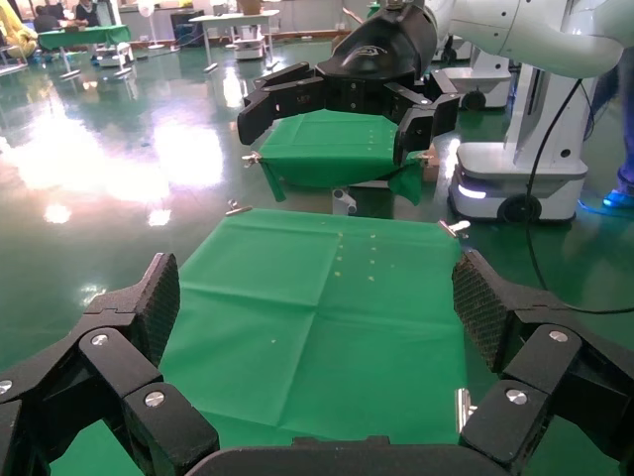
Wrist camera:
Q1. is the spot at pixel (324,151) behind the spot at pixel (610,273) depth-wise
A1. No

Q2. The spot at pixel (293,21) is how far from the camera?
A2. Looks like 6.80m.

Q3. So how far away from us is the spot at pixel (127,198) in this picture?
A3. Looks like 2.69m.

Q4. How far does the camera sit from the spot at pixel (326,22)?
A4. I'd estimate 6.83m.

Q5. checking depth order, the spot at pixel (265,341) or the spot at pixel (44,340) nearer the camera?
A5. I'd say the spot at pixel (265,341).

